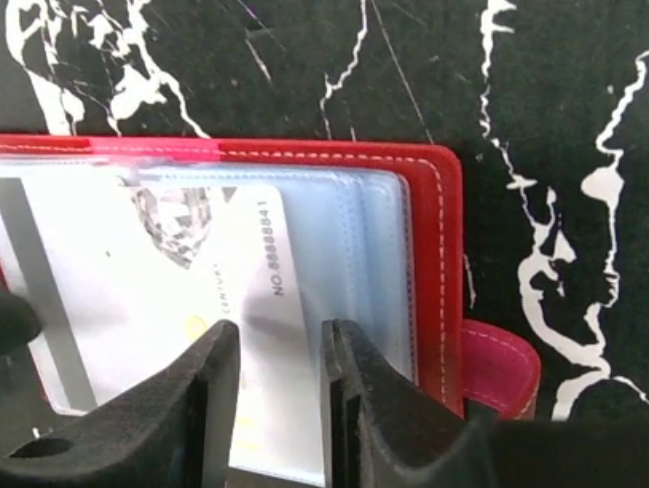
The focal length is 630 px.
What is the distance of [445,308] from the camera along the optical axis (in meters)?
0.138

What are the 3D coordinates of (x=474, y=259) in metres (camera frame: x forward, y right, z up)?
(0.136, 0.032, -0.003)

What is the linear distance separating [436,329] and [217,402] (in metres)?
0.055

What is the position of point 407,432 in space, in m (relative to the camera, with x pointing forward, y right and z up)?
(0.079, 0.010, -0.024)

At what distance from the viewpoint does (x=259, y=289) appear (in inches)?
6.02

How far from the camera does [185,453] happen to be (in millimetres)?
79

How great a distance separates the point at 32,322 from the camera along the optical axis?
0.193m

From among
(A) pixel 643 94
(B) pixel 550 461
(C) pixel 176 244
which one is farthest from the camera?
(C) pixel 176 244

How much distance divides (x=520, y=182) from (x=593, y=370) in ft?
0.147

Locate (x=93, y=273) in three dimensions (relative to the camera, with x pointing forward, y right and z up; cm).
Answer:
(18.0, -6.7, -0.9)

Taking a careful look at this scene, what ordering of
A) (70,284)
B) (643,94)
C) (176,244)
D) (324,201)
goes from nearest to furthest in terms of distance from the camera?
(643,94)
(324,201)
(176,244)
(70,284)

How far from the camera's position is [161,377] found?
0.102 metres

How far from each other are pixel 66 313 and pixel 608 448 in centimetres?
18.8

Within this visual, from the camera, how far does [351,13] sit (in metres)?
0.126

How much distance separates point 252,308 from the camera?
0.156 metres

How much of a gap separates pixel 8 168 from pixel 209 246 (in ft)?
0.230

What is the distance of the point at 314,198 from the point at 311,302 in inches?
1.03

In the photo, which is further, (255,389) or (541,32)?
(255,389)

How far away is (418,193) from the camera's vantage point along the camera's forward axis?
0.426ft

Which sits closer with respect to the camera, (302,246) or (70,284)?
(302,246)

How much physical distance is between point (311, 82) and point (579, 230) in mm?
63

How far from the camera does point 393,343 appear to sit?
14.5 centimetres

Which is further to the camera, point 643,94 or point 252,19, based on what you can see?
point 252,19
